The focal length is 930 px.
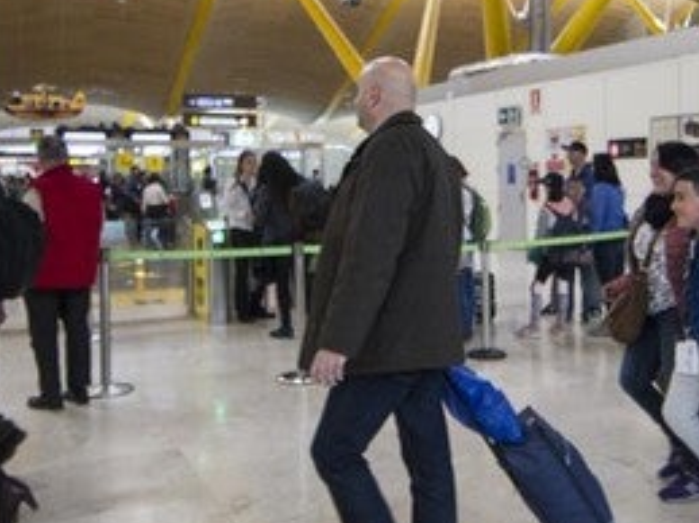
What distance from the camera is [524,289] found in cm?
1107

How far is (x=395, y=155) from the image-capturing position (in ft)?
8.35

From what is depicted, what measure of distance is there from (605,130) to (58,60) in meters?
37.4

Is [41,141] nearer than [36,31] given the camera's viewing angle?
Yes

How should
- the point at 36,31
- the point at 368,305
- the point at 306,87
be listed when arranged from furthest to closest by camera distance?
1. the point at 306,87
2. the point at 36,31
3. the point at 368,305

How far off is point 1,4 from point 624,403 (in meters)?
38.0

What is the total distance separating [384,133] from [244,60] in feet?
147

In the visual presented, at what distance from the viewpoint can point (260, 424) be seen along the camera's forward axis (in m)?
5.30

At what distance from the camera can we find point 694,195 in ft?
10.0

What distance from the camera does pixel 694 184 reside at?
3.06 meters

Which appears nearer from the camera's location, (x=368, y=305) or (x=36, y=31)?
(x=368, y=305)

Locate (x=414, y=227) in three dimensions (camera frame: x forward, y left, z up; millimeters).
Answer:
(2576, -185, 95)

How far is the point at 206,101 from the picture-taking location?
103 ft

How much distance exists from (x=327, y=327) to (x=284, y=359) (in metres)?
4.82

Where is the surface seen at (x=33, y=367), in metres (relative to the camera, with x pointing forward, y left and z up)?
(7.36, 2.27, -0.77)

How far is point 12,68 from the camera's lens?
46218 mm

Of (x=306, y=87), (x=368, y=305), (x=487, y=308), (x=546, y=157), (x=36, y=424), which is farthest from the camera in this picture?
(x=306, y=87)

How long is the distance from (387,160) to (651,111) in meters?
10.9

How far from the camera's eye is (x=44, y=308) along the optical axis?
5.90 meters

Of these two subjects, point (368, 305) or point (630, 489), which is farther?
point (630, 489)

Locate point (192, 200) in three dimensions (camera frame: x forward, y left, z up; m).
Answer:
(13.84, 2.18, 0.89)

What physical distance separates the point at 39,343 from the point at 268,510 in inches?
102

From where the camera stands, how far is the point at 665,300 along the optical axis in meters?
3.47
